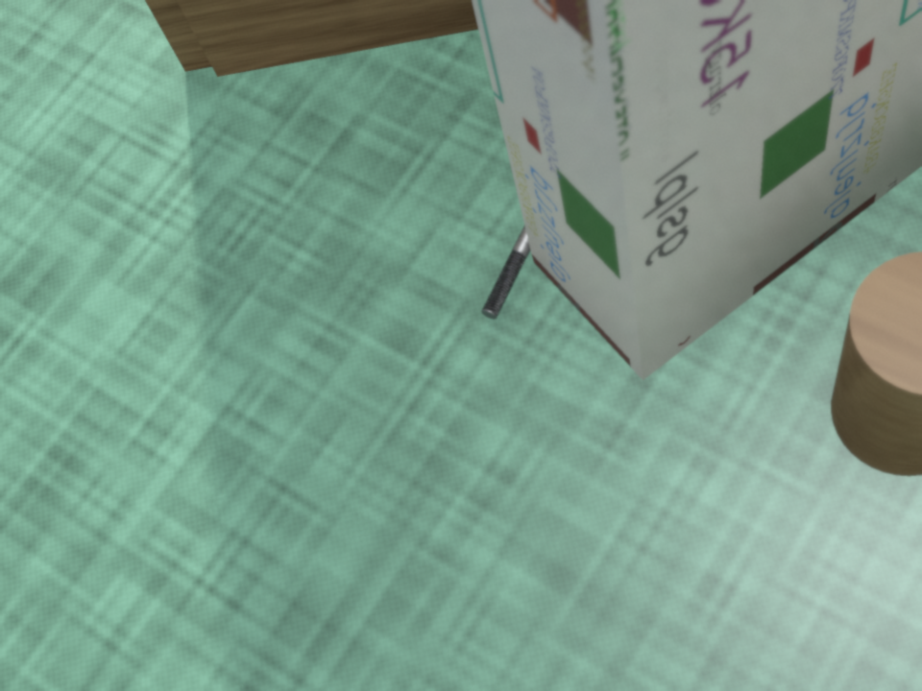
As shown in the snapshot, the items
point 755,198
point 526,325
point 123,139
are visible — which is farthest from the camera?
point 123,139

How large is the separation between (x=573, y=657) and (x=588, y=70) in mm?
124

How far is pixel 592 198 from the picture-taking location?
0.789ft

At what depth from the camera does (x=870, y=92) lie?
25.7cm

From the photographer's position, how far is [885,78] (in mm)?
256

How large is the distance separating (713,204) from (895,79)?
4.6 cm

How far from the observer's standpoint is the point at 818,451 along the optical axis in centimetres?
28.1

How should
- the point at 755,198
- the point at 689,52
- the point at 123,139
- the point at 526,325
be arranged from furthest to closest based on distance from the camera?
the point at 123,139
the point at 526,325
the point at 755,198
the point at 689,52

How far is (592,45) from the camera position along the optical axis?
194mm

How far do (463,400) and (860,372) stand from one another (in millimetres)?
88

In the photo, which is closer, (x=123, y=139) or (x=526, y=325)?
(x=526, y=325)

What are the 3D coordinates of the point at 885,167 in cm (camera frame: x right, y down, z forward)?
(9.1, -3.8, 29.0)

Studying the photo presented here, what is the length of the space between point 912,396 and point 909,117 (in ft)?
0.22

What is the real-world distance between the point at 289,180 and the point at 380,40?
44 mm

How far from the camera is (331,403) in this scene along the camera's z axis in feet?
0.99

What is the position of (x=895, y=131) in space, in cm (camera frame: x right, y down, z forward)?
(8.9, -4.4, 27.9)

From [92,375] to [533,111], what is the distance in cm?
13.5

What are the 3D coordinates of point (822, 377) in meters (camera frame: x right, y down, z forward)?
(0.077, 0.007, 0.287)

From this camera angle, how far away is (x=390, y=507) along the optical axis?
0.953ft

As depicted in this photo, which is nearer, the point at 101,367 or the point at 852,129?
the point at 852,129

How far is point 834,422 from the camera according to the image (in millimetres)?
281

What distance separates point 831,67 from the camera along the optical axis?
238 millimetres
